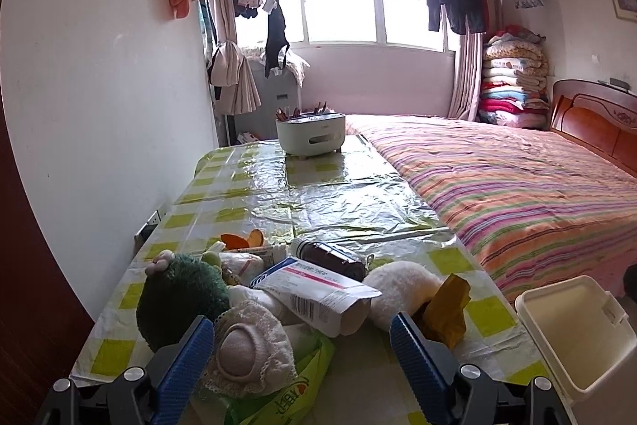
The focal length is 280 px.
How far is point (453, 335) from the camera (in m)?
0.239
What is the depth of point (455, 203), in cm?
51.6
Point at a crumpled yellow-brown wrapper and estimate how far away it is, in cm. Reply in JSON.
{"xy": [447, 311], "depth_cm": 23.8}
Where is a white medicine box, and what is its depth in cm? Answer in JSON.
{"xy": [316, 293], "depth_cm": 22.9}
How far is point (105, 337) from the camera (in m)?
0.274
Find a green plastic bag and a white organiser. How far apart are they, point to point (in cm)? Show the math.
Green plastic bag: pixel (275, 407), depth ≈ 17.4 cm
White organiser: pixel (311, 135), depth ≈ 75.4 cm
Gap across the image ≈ 42.8 cm
Depth gap = 75.4 − 17.4 = 58.0 cm
Total distance = √(gap across the image² + depth gap²) = √(42.8² + 58.0²) = 72.1 cm
